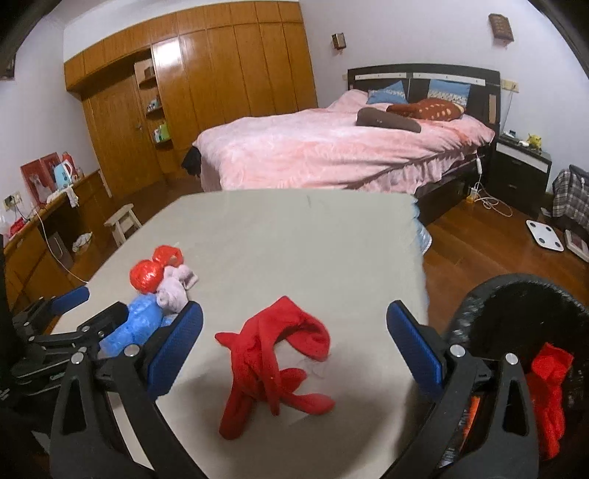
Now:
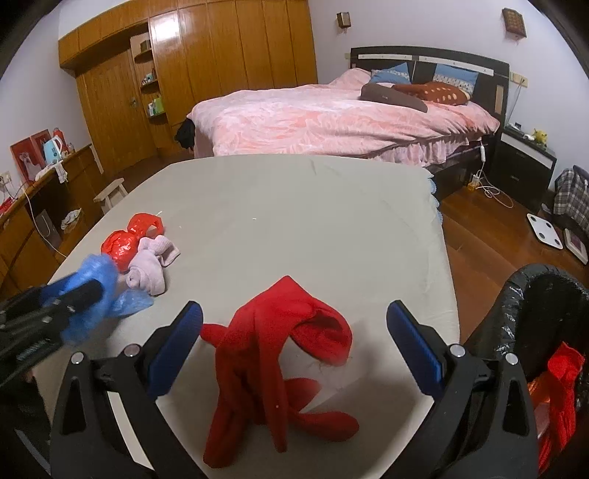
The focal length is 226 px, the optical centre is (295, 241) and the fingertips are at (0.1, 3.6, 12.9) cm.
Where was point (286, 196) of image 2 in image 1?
[285, 231]
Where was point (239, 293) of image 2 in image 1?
[248, 309]
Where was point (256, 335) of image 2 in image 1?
[259, 337]
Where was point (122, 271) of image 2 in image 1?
[150, 293]
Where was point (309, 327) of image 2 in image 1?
[299, 333]
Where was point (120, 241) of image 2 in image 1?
[146, 269]
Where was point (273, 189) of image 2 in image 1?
[274, 224]
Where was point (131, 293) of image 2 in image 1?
[161, 310]
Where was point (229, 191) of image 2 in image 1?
[238, 226]
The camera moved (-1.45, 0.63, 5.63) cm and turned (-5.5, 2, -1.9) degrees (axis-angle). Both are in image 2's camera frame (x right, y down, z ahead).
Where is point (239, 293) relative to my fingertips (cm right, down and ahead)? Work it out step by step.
In image 1: (248, 309)
Lens distortion: small
Without the rotation = (248, 309) rotated by (5.5, -2, 1.9) degrees = (239, 285)
Disparity in y = 285 - 293 = -8 px, too small to triangulate
Depth by eye ≈ 17.9 cm
Right of the camera ≈ -4.6 cm
Down from the camera ≈ 4.2 cm
From the fingertips = (right, down, depth) - fingertips = (-4.6, 4.2, 17.9) - (0.1, 3.6, 12.9) = (-4.7, 0.6, 5.0) cm
If I closed now, would that point be between the fingertips? no
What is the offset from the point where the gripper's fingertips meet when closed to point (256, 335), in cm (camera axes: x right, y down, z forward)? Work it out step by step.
In image 1: (259, 337)
Lens distortion: too large to triangulate
Depth by eye ≈ 10.4 cm
Right of the camera ≈ -1.9 cm
Down from the camera ≈ 4.6 cm
From the fingertips = (right, down, depth) - fingertips = (-1.9, 4.6, 10.4) - (0.1, 3.6, 12.9) = (-2.0, 1.0, -2.5) cm
If I closed now, would that point be between the fingertips? maybe
